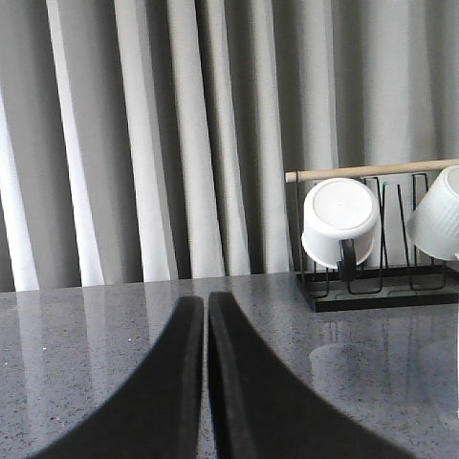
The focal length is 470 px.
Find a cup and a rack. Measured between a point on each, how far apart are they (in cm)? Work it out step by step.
Cup: pixel (436, 224), depth ≈ 58.7 cm
Rack: pixel (419, 282), depth ≈ 66.6 cm
Offset across the image ≈ 8.6 cm
Depth offset = 66.6 - 58.7 = 7.9 cm
Distance = sqrt(offset across the image^2 + depth offset^2) = sqrt(8.6^2 + 7.9^2) = 11.7 cm
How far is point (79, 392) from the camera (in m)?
0.449
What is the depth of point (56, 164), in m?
0.813
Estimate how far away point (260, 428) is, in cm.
6.4
